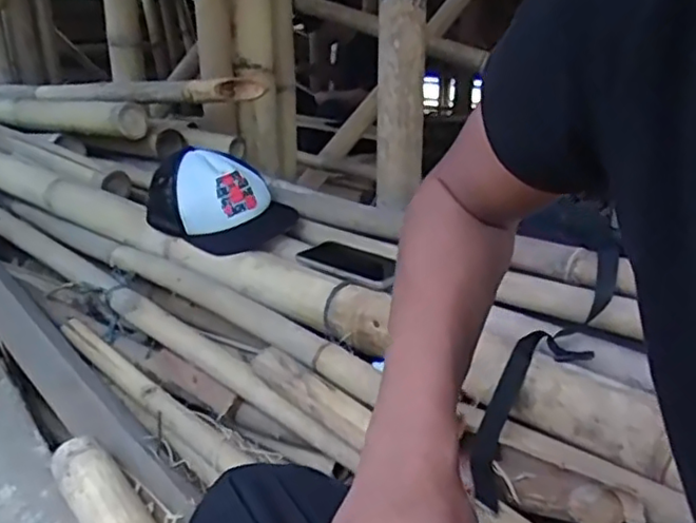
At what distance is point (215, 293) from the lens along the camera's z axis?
960mm

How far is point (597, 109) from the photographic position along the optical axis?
0.275m

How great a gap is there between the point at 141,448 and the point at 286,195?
0.534 metres

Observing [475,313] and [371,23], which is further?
[371,23]

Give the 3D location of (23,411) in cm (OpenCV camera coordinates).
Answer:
(-36.4, 16.8, 75.2)

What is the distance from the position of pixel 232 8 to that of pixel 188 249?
589mm

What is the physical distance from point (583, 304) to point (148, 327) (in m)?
0.579

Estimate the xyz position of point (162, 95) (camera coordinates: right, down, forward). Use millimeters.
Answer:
(-349, -313, 1266)

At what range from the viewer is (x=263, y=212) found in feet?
3.497

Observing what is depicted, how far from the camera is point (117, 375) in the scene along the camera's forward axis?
94.0cm

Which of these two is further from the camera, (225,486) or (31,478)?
(31,478)

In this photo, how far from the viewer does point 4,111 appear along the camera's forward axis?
158.1cm

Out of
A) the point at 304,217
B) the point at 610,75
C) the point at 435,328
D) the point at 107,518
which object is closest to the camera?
the point at 610,75

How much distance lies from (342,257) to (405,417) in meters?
0.589

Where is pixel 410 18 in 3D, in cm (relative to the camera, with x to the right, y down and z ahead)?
(10.4, -40.4, 111.5)

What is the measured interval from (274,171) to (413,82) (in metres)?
0.449

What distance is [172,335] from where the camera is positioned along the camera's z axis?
91.7cm

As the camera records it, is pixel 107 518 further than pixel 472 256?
Yes

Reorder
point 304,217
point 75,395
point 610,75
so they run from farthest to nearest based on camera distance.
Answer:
1. point 304,217
2. point 75,395
3. point 610,75

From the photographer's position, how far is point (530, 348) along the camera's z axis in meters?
0.764

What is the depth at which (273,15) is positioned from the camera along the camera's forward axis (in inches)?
56.31

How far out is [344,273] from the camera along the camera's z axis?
0.911 m

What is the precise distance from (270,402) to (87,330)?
364mm
